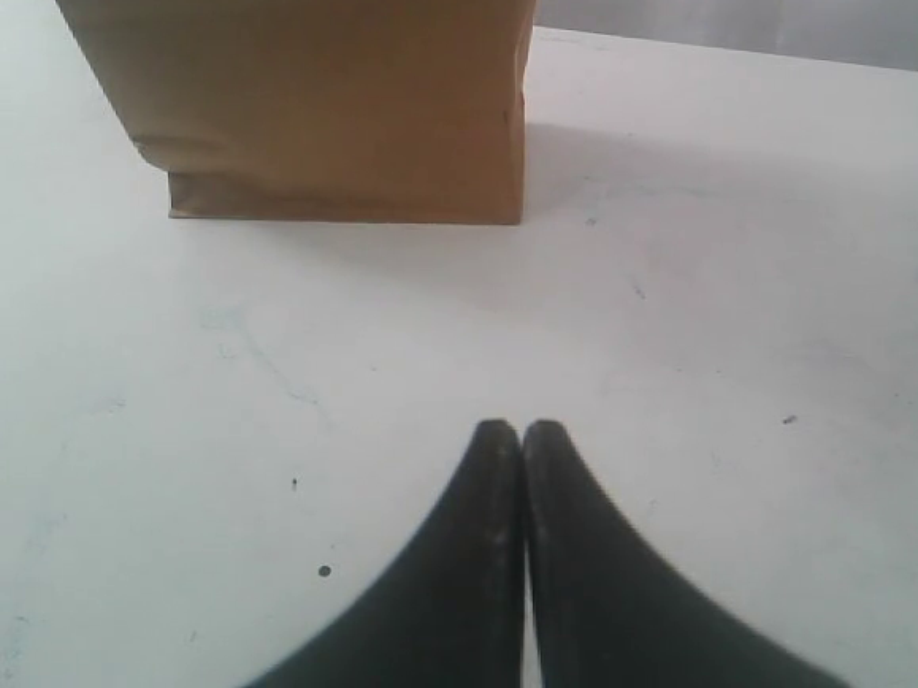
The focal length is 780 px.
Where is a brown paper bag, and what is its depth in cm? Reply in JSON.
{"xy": [308, 73], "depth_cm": 40.2}
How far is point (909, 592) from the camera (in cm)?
27.6
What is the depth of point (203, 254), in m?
0.445
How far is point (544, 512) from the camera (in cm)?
9.0
